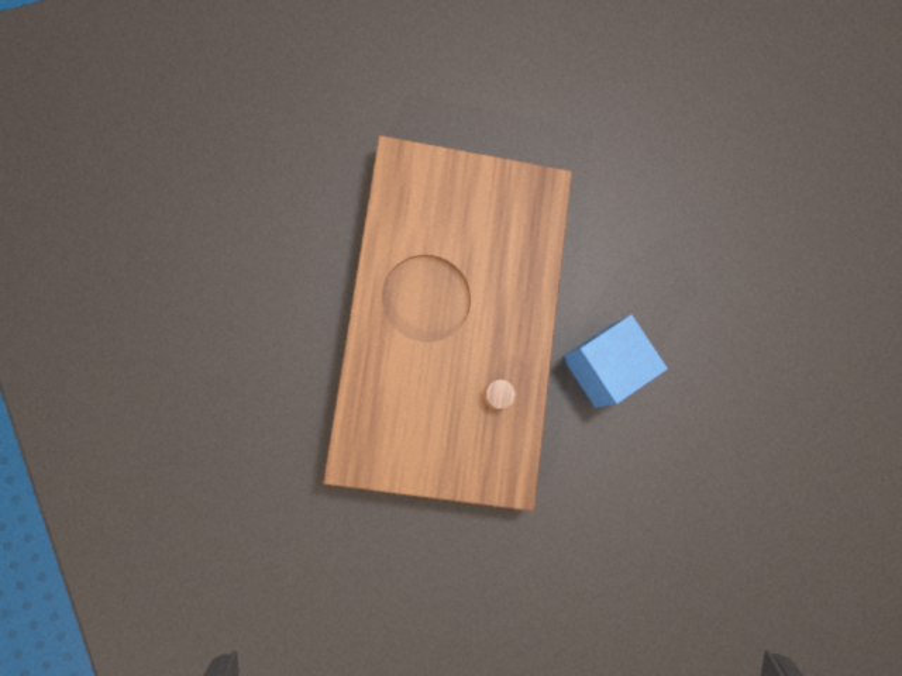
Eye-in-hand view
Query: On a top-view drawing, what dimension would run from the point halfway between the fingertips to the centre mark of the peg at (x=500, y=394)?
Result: 67 mm
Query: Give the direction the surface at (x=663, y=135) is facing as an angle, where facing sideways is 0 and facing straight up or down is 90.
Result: 90 deg
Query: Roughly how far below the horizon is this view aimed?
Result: 78 deg
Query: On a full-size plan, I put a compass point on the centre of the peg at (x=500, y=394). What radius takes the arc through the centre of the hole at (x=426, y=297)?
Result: 51 mm
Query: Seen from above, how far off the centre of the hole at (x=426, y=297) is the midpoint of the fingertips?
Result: 96 mm
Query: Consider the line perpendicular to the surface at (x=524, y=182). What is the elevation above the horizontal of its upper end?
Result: 90 deg
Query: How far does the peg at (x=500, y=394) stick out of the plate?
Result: 7 mm
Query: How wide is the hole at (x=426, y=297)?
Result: 38 mm
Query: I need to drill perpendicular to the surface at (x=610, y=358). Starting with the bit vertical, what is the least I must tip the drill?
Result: 0 deg
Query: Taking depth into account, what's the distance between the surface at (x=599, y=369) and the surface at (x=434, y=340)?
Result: 71 mm
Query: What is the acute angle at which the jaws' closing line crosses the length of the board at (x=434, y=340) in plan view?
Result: 83 deg
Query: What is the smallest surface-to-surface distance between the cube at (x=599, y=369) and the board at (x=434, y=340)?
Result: 9 mm
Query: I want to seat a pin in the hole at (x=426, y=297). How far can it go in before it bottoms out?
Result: 4 mm
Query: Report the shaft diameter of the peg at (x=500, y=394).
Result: 12 mm
